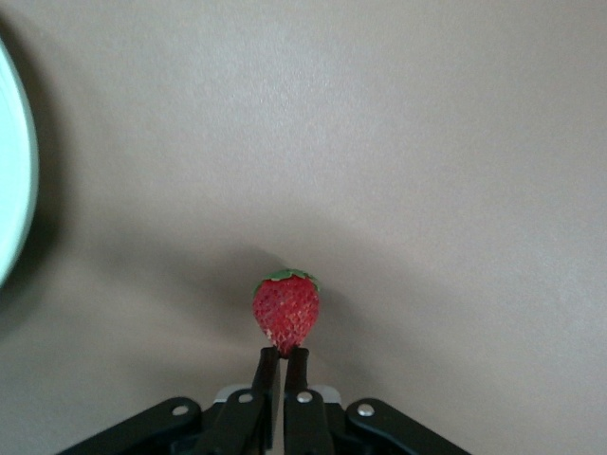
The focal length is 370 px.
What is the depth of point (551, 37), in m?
0.178
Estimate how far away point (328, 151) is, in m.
0.179
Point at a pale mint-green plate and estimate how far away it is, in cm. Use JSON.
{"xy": [17, 135], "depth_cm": 15.8}
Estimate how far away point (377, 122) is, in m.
0.179
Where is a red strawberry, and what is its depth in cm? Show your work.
Pixel: (285, 299)
Edge pixels: (263, 330), (313, 277)
Size in pixels = sqrt((313 - 263)^2 + (330 - 277)^2) = 73 px
Real size: about 3.2 cm
Distance from the camera = focal length * real size / size in pixels = 370 * 3.2 / 73 = 16.2 cm
